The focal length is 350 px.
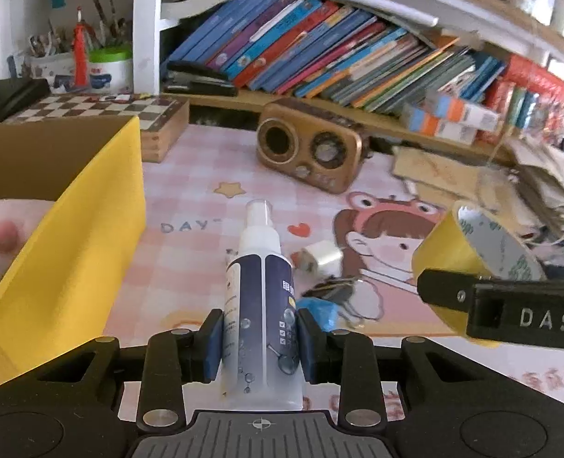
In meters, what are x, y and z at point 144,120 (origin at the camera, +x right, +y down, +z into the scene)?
(-0.176, -0.141, 0.408)

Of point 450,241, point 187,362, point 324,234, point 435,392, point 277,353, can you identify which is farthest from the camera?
point 324,234

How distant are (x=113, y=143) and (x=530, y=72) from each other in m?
0.76

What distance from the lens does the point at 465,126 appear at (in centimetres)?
54.7

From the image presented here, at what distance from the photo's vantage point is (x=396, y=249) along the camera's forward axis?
35.5cm

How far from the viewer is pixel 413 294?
307 mm

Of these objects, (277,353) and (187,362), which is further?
(277,353)

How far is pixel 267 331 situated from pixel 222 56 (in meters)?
0.54

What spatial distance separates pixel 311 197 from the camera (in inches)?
15.95

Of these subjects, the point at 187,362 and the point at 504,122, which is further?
the point at 504,122

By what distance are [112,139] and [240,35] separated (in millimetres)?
406

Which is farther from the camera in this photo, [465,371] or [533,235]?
[533,235]

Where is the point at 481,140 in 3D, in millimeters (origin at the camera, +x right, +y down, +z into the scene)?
(388, -170, 574)

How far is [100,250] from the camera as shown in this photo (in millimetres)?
211

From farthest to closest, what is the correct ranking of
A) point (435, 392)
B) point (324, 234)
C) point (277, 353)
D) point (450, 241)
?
point (324, 234) > point (450, 241) > point (277, 353) > point (435, 392)

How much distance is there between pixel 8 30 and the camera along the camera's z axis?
1.588 feet

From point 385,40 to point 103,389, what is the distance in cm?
60.8

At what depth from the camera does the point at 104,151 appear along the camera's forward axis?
20.1 cm

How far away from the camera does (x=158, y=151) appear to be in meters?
0.41

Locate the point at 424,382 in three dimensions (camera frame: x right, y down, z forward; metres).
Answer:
(0.033, 0.035, 0.069)

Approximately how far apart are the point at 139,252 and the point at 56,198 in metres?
0.11

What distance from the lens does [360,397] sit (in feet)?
0.22

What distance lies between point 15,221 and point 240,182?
0.26m
